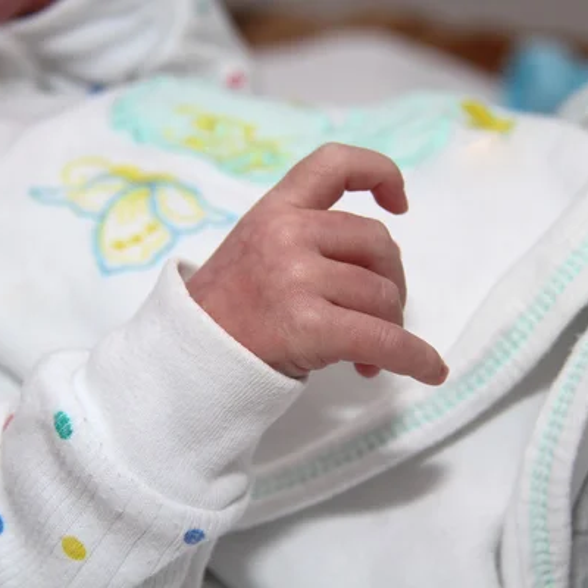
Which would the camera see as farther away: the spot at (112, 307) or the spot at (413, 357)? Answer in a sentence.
The spot at (112, 307) is the more distant one.

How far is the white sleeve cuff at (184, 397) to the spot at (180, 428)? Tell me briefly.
About 0.006 m.

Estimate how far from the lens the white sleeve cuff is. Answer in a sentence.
Its depth is about 0.260 m.

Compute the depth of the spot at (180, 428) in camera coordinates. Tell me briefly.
About 0.261 m.

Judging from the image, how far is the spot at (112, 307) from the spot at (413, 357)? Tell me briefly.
0.081 m or so.

